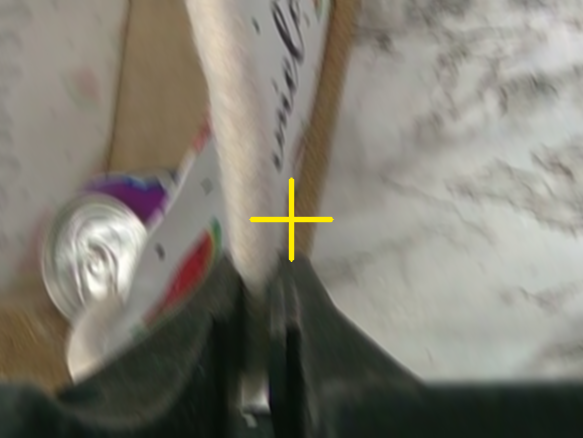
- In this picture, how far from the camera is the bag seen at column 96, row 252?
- 25.6 cm.
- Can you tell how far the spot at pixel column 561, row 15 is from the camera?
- 29.5 cm.
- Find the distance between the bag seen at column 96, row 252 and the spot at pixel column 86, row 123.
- 12.5 cm.
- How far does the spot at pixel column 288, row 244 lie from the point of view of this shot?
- 33.2 cm.
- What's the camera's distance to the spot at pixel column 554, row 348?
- 31.2 cm.
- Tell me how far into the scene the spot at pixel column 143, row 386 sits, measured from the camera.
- 7.8 cm.
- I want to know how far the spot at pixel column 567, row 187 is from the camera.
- 30.2 cm.
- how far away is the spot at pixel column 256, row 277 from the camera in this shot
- 12.9 cm.
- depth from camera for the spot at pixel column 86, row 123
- 35.7 cm.
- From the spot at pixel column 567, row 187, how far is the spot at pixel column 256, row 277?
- 21.9 cm.
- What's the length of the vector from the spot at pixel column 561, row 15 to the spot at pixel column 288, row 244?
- 16.4 cm.
